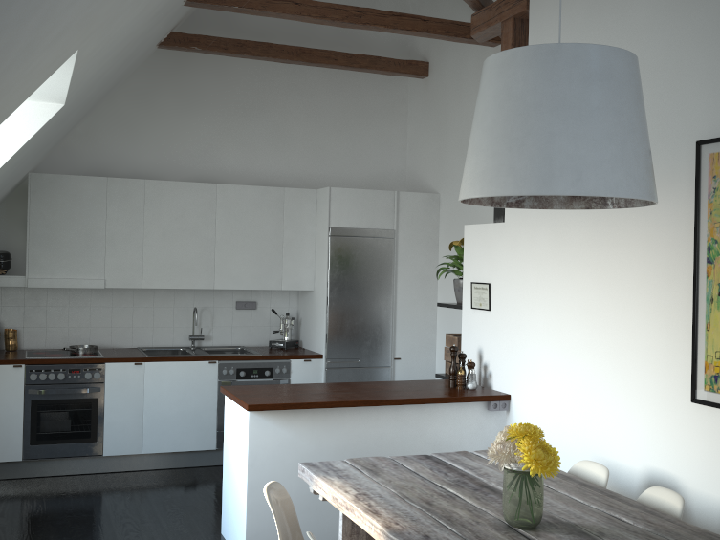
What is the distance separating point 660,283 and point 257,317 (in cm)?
450

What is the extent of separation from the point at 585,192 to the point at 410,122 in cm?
576

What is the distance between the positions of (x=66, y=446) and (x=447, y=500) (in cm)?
415

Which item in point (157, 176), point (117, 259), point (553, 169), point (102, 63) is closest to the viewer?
point (553, 169)

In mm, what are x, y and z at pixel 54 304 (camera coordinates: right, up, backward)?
(-2593, -292, -7219)

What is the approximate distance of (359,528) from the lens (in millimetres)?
3828

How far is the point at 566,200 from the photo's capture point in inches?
132

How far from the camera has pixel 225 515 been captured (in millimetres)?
5239

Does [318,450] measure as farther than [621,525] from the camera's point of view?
Yes

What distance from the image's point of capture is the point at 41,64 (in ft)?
10.2

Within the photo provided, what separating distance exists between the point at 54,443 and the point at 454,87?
4445mm

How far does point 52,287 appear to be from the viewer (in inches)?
266

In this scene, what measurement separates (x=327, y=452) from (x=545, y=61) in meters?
2.87

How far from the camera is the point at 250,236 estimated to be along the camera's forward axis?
24.1 feet

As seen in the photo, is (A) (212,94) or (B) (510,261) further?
(A) (212,94)

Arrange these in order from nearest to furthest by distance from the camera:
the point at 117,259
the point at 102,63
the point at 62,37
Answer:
the point at 62,37 < the point at 102,63 < the point at 117,259

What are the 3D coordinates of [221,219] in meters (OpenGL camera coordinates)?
(-1.19, 0.43, -7.26)

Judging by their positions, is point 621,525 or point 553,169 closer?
point 553,169

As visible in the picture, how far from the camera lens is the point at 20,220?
23.3ft

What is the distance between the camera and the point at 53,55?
3154 mm

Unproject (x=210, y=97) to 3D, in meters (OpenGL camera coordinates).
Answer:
(-1.35, 1.57, -7.67)

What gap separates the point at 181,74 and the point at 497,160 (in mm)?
5353

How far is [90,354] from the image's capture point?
22.6ft
